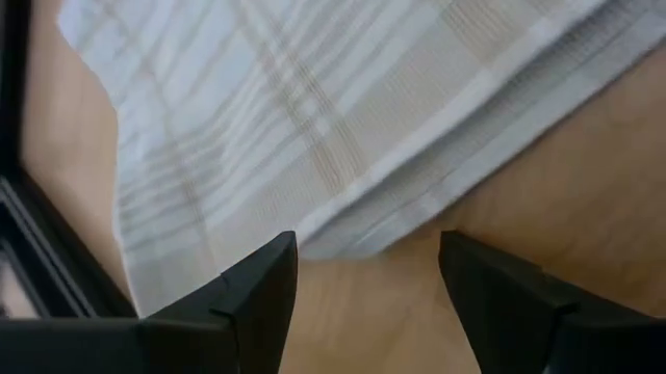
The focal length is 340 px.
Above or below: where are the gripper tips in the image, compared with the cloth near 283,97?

below

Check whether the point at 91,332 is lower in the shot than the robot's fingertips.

yes

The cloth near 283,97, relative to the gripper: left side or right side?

left

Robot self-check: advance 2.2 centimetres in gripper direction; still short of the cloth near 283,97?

yes

